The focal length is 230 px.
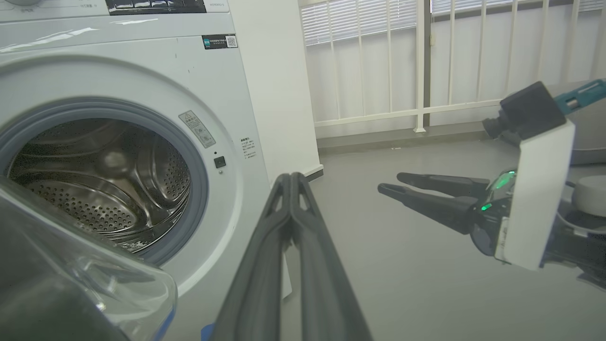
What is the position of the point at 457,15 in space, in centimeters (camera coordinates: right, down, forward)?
(92.4, -88.6, 132.9)

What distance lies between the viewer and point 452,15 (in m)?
1.326

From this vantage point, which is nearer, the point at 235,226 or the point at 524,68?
the point at 235,226

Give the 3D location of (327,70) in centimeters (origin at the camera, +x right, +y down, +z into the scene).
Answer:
(18.4, -66.9, 165.9)

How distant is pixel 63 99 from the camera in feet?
1.104

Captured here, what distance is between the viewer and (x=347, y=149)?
5.830 feet

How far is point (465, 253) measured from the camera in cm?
73.2

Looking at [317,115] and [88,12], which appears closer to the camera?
[88,12]

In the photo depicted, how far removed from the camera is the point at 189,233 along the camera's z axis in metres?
0.493

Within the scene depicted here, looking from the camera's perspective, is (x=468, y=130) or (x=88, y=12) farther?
(x=468, y=130)

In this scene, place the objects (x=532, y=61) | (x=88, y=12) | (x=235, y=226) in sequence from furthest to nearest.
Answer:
(x=532, y=61), (x=235, y=226), (x=88, y=12)

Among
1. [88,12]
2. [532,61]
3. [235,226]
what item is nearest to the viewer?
[88,12]

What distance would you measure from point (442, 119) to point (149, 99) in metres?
1.763

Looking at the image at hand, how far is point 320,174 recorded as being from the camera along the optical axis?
1.476 m

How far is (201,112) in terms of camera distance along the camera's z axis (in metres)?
0.460

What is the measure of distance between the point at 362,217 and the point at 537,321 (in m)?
0.598

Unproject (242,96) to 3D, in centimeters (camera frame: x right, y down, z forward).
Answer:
(-12.3, -14.0, 48.2)

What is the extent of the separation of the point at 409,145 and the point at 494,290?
3.756 feet

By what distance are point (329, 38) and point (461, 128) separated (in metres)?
1.093

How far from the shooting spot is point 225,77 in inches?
17.93

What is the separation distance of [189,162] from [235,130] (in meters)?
0.113

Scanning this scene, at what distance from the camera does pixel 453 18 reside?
4.383 ft

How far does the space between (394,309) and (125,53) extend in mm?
817
